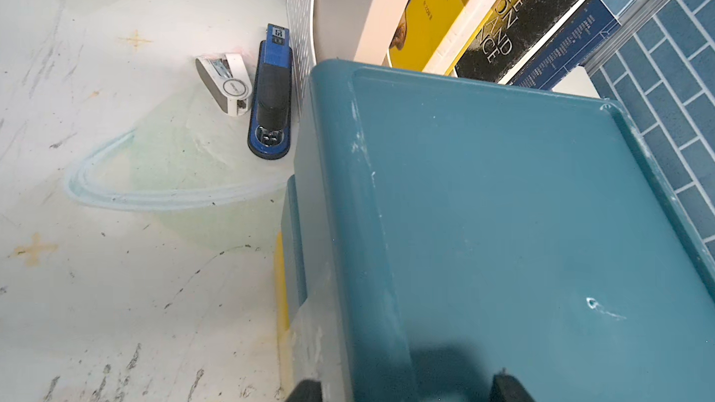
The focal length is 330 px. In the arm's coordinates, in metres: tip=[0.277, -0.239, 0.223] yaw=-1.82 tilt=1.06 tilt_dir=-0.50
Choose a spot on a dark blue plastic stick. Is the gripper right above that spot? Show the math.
Dark blue plastic stick: pixel (271, 94)
Going straight down, the gripper lands at: (406, 379)
Offset right in the image ≈ -0.069 m
Offset up in the image ≈ 0.239 m
Image right, in the arm's axes = (cos(yaw), sin(yaw)) = (cos(-1.82), sin(-1.82)) = (-0.247, -0.969)
Image up, in the arm's axes = (-sin(yaw), cos(yaw)) = (0.969, -0.247)
Move = offset right · image right + offset up · image up = -0.069 · (-0.247, -0.969) + 0.239 · (0.969, -0.247) = (0.249, 0.008) m
Goal = tip + move = (0.277, -0.239) + (0.249, 0.008) = (0.526, -0.231) m
Distance to move = √(0.249² + 0.008²) = 0.249 m
Lined up (within 0.02 m)? 0.249 ≥ 0.02, so no
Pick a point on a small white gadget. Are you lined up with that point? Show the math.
Small white gadget: pixel (224, 82)
Going straight down, the gripper lands at: (406, 379)
Offset right in the image ≈ -0.116 m
Offset up in the image ≈ 0.257 m
Image right, in the arm's axes = (cos(yaw), sin(yaw)) = (cos(-1.82), sin(-1.82)) = (-0.247, -0.969)
Image up, in the arm's axes = (-sin(yaw), cos(yaw)) = (0.969, -0.247)
Move = offset right · image right + offset up · image up = -0.116 · (-0.247, -0.969) + 0.257 · (0.969, -0.247) = (0.278, 0.049) m
Goal = tip + move = (0.277, -0.239) + (0.278, 0.049) = (0.555, -0.190) m
Distance to move = √(0.278² + 0.049²) = 0.282 m
Lined up (within 0.02 m)? 0.282 ≥ 0.02, so no
